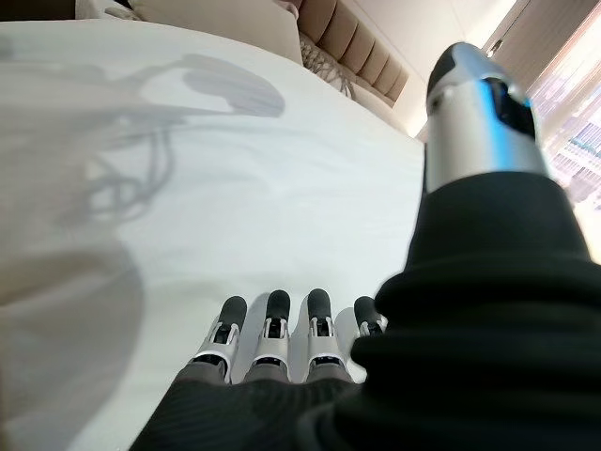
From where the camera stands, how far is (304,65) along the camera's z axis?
1070 millimetres

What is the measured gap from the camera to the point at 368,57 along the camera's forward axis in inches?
61.13

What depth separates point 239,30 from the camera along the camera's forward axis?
2.674 ft

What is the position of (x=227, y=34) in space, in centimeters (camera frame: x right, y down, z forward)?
(-18.3, -51.7, 78.3)

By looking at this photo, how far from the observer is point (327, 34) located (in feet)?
4.336

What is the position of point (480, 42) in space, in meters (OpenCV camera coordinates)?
(1.348, -1.336, 2.123)

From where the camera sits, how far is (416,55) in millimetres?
1940

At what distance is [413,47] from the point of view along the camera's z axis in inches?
73.90

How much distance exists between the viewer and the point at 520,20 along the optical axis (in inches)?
78.06

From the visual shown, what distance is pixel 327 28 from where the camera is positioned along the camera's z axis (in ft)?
4.278

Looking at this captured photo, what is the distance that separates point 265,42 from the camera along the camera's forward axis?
0.891 meters
